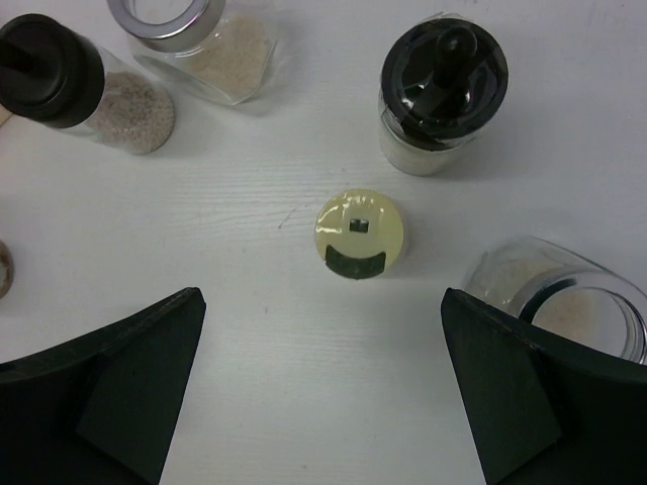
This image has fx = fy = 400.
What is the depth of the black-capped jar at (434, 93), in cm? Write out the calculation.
Real size ≈ 6.0 cm
Endpoints: (388, 53), (479, 132)
Size in the image = √((479 - 388)² + (132 - 53)²) = 121 px
Depth = focal length × real size / size in the image = 400 × 6.0 / 121 = 19.8 cm
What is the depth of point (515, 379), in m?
0.090
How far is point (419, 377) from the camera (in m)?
0.303
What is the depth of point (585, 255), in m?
0.285
